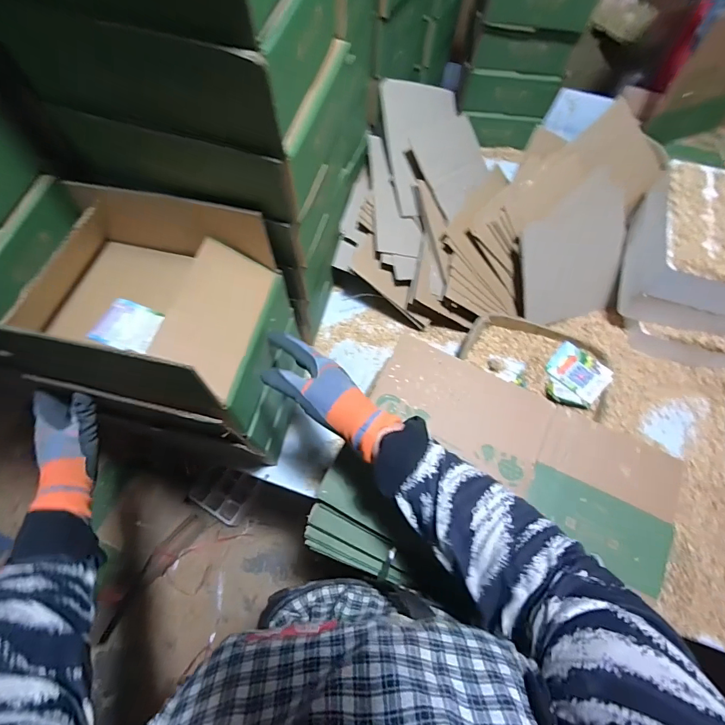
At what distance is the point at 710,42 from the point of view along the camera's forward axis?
740 millimetres

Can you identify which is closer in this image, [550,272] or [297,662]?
[297,662]

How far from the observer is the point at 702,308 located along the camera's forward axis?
0.685 meters

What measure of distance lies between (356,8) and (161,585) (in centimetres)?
147.7

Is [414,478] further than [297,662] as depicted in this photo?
Yes

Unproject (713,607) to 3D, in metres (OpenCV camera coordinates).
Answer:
(0.522, 0.364, 0.606)

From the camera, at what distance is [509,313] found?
74.7 cm

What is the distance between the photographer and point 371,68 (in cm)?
66.8

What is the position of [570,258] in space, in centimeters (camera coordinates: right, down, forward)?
(38.2, -19.1, 74.7)

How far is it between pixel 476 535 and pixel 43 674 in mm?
374

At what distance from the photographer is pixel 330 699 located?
0.766 ft

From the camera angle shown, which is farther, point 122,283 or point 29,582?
point 122,283

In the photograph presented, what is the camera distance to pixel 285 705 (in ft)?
0.808

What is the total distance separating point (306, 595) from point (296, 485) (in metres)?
0.237

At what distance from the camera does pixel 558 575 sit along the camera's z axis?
31.8cm

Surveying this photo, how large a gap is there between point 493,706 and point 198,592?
49.78 inches

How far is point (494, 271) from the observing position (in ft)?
2.419

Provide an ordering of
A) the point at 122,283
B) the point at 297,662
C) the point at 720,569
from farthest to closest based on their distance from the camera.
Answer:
the point at 720,569, the point at 122,283, the point at 297,662

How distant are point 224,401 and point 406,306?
420 mm

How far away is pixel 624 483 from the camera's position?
0.561 m

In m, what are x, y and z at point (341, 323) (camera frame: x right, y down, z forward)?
(-0.041, -0.075, 0.791)

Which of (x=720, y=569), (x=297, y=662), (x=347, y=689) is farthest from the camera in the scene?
(x=720, y=569)

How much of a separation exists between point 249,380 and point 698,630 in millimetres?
743
